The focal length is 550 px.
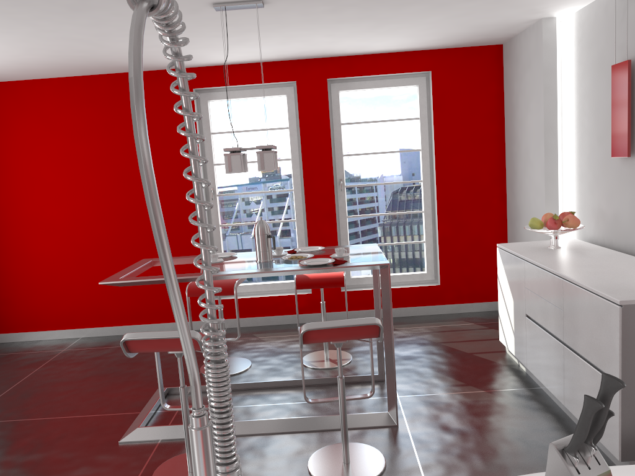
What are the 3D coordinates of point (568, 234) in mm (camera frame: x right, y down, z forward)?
(2086, -28, 4562)

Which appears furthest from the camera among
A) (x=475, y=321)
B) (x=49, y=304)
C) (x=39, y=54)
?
(x=49, y=304)

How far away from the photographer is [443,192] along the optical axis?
5427 millimetres

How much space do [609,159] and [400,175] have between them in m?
2.09

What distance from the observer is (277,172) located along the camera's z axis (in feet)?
18.2

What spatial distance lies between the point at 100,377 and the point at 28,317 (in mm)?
1694

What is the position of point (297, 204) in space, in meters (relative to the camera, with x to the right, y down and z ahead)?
(-0.20, -0.34, 5.57)

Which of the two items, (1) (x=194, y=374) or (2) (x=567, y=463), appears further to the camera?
(2) (x=567, y=463)

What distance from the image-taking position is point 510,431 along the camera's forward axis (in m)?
3.16

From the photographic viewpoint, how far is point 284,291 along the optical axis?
571 centimetres

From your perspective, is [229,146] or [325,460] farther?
[229,146]

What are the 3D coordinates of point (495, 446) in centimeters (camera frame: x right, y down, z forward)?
(97, 114, 300)

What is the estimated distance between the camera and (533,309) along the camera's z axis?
3.60 m

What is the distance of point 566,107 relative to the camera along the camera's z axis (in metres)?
4.44

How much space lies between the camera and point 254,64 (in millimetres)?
5283

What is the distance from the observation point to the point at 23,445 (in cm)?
341

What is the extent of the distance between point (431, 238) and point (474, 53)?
184 cm

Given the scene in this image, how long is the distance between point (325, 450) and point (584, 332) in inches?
60.3

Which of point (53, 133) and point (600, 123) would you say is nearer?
point (600, 123)

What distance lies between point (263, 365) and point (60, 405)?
1.52m

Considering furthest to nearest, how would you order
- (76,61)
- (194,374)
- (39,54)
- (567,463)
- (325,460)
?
(76,61) → (39,54) → (325,460) → (567,463) → (194,374)

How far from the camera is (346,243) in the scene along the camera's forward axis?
221 inches

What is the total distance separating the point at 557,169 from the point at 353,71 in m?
2.08
